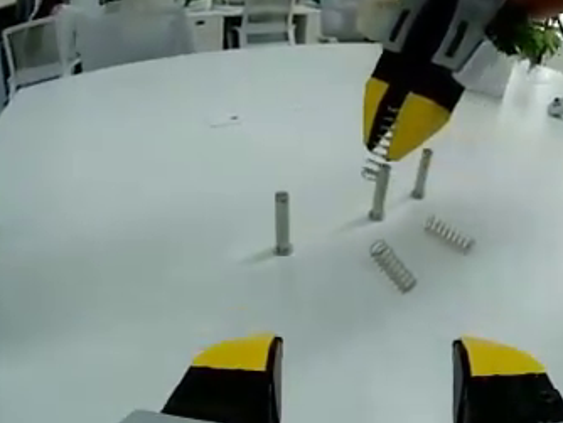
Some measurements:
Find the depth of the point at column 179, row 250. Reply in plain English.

Close to 31.5 cm.

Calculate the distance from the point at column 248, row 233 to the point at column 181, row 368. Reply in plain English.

My estimate is 14.9 cm.

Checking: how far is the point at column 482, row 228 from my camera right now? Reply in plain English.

It's about 33.2 cm away.

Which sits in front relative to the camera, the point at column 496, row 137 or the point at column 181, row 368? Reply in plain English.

I'd say the point at column 181, row 368.

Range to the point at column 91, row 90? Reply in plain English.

74.2 cm, roughly.

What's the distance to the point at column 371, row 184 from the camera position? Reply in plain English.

Roughly 40.6 cm from the viewpoint.

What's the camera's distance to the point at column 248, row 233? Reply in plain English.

It's about 33.6 cm away.

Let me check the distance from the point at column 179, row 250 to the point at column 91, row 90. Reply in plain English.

My estimate is 64.9 cm.

